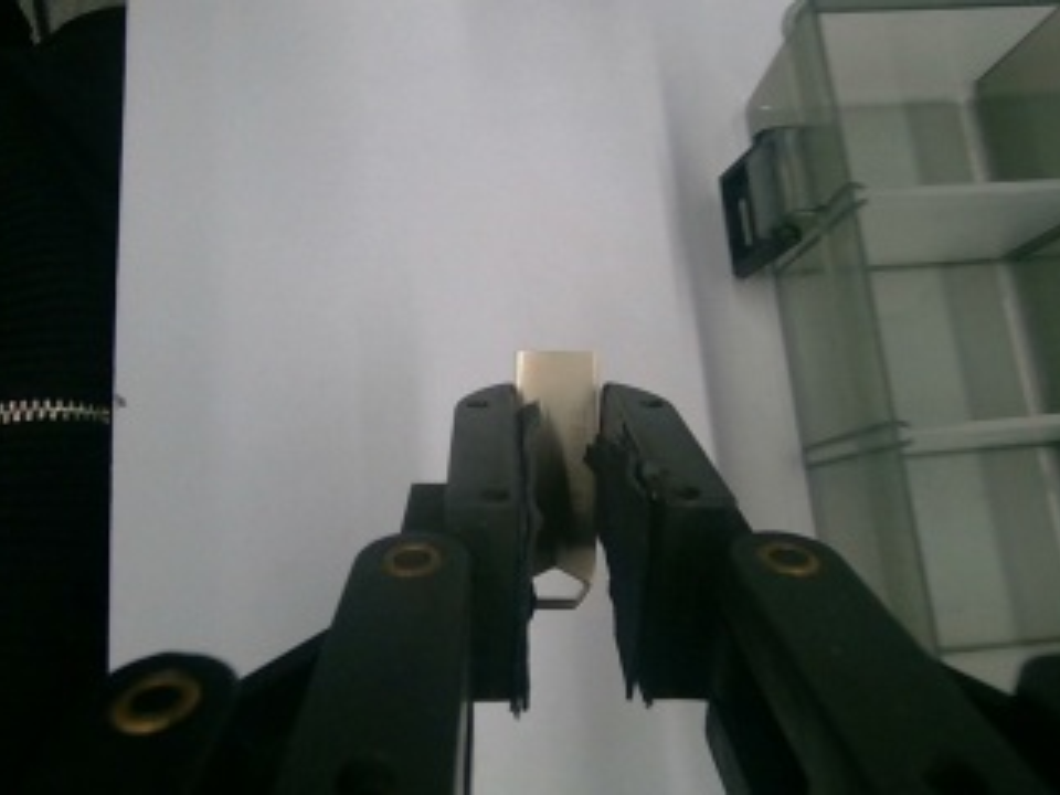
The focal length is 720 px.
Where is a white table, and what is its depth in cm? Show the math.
Position in the image: (346, 250)
Endpoints: (120, 334), (776, 334)
Apparent size = 776 - 120 = 656 px
Actual size: about 16.1 cm
Depth = focal length * actual size / apparent size = 720 * 16.1 / 656 = 17.7 cm
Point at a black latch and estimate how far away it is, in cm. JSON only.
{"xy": [756, 200], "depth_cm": 16.3}
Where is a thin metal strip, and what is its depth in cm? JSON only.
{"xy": [558, 389], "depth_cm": 11.5}
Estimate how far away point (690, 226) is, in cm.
18.5
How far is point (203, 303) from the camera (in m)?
0.17
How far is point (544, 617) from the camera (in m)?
0.17
